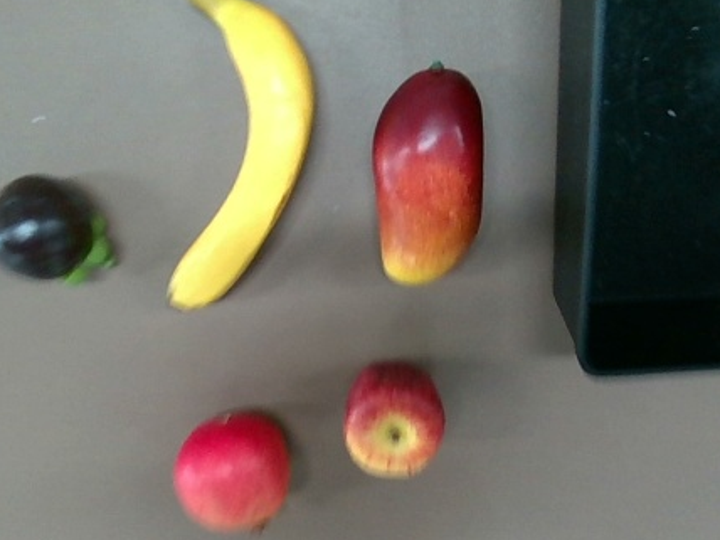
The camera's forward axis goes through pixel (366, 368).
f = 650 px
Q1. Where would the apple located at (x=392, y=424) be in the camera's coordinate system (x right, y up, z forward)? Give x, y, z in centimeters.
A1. 1.6, -3.5, 41.0

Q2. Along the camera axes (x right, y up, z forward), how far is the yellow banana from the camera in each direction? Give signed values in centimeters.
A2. -5.4, 17.2, 35.2

